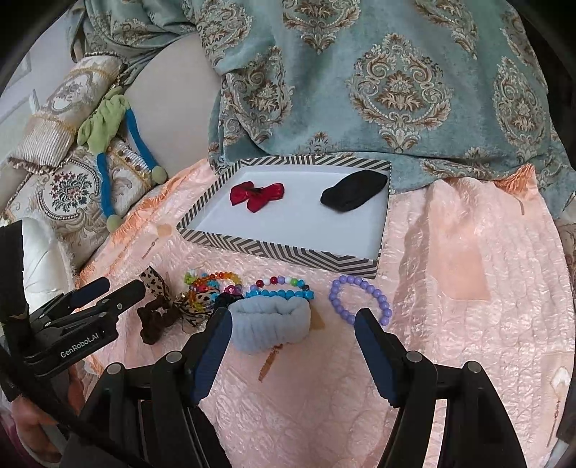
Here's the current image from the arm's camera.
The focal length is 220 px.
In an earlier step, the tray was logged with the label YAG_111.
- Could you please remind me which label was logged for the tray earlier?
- The tray was logged with the label YAG_111.
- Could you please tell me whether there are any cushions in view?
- Yes, there are cushions at the left side of the photo.
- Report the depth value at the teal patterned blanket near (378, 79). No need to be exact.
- Roughly 31cm.
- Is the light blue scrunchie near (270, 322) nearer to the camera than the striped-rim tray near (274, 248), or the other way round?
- Pretty sure it's the light blue scrunchie.
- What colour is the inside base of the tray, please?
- The inside base of the tray is white.
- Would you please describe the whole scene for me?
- A tray with a patterned rim rests on a pale pink cover, holding a bow and a dark fabric item. Several beaded bracelets and a fluffy scrunchie lie in front of it, with cushions and a patterned teal cloth behind. Black gripper parts are visible along the lower edge of the photo.
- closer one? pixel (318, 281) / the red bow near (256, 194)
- Pretty sure it's pixel (318, 281).
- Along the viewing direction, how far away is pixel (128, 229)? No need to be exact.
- 49cm from the camera.
